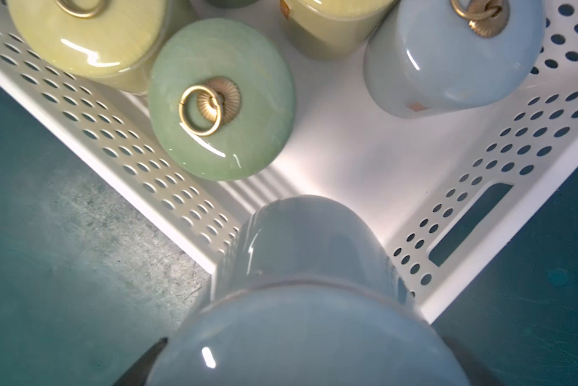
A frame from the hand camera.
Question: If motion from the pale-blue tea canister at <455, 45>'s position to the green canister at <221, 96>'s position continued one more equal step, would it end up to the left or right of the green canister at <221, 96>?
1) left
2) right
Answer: 1

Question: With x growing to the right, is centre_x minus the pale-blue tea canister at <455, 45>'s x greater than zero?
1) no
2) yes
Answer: 1

